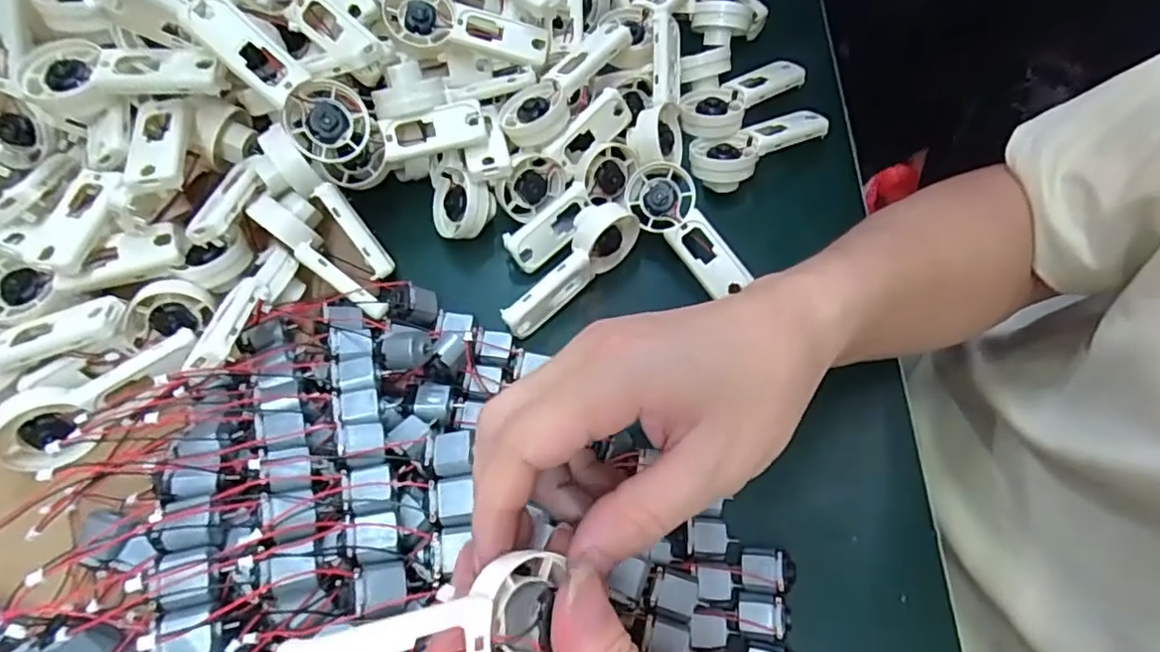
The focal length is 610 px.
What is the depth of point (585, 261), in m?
0.326
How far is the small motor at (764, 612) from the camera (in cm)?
27.6
